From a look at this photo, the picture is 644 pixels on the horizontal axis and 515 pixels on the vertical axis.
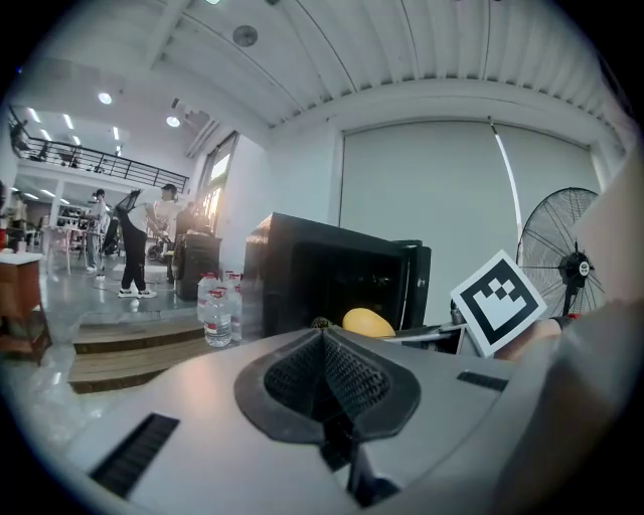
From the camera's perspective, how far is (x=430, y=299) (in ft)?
4.285

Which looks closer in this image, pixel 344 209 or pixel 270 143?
pixel 344 209

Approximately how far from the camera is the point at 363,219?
5.508ft

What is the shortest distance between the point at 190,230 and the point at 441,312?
137.75 inches

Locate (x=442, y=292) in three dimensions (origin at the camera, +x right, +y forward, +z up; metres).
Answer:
(1.187, 1.257, -0.353)

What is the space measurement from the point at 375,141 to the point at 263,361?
7.736 feet

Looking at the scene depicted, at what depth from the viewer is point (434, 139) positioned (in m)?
1.311

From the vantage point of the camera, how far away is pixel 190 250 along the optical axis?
1.777 m

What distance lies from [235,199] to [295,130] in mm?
1635

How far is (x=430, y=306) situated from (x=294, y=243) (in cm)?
162.8

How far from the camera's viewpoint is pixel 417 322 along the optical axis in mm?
406

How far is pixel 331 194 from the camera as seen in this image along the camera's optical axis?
5.531ft

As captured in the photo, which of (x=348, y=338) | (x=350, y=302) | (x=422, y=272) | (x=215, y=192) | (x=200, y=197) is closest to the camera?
(x=348, y=338)

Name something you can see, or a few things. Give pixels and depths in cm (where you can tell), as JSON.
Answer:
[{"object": "fridge", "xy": [331, 281]}, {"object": "standing fan", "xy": [564, 266]}, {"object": "mango", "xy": [368, 323], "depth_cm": 19.9}]

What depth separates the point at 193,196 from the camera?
13.068ft

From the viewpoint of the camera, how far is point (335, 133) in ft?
5.675

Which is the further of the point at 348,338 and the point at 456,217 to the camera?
the point at 456,217

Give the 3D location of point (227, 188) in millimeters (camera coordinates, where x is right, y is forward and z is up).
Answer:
(-2014, 2794, 1459)
